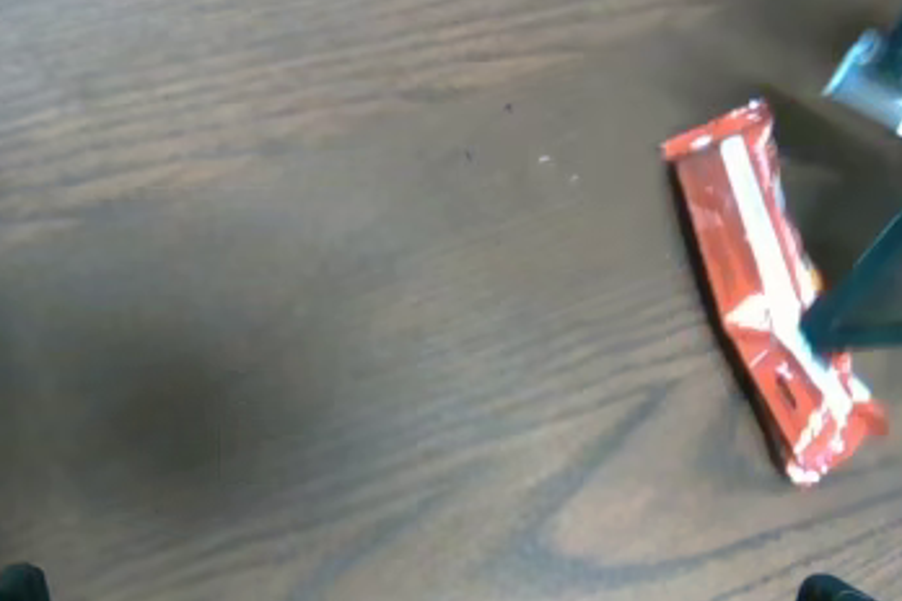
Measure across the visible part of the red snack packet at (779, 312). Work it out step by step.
Real size ≈ 16.7 cm
Endpoints: (708, 124), (838, 466)
Size in pixels = sqrt((838 - 708)^2 + (466 - 124)^2) = 366 px
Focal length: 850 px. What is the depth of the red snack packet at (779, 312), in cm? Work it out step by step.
Distance from the camera = focal length * real size / size in pixels = 850 * 16.7 / 366 = 38.8 cm
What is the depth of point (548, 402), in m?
0.364
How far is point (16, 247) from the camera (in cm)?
37.0
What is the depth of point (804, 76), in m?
0.465
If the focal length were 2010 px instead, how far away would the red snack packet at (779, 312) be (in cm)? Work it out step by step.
Distance from the camera = focal length * real size / size in pixels = 2010 * 16.7 / 366 = 91.7 cm
